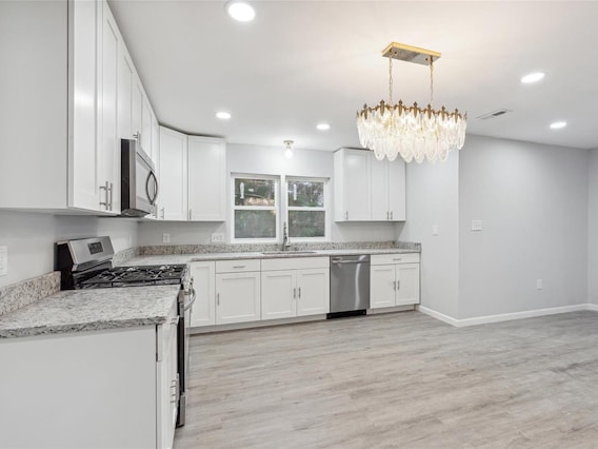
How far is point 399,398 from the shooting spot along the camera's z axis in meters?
2.18

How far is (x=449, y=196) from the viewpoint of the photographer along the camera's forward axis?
12.6ft

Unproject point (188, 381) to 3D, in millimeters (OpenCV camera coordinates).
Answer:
(-870, 1241, 2501)

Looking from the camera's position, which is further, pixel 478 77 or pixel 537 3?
pixel 478 77

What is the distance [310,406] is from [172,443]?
88cm

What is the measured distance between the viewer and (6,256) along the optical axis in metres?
1.35

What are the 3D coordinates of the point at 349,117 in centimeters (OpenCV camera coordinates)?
(52, -111, 324)

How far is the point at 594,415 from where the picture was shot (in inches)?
77.1

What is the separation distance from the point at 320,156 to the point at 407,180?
1.36 m

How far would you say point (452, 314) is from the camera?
3.79m

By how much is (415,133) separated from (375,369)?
6.33ft

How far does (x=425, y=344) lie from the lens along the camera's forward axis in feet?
10.4

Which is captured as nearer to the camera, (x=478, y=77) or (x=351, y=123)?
(x=478, y=77)

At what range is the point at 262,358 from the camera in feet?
9.51

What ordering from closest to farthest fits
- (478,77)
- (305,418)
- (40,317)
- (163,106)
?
(40,317), (305,418), (478,77), (163,106)

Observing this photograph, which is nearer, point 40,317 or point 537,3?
point 40,317

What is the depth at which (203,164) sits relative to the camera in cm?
387

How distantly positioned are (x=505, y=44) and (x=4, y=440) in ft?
10.1

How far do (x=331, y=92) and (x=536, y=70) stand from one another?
150 cm

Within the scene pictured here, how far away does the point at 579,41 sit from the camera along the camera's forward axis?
6.08ft

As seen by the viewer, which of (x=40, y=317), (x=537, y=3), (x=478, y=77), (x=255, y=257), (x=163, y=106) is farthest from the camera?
(x=255, y=257)

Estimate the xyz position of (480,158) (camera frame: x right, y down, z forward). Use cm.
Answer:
(225, -82, 381)

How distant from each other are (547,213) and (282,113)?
3854 mm
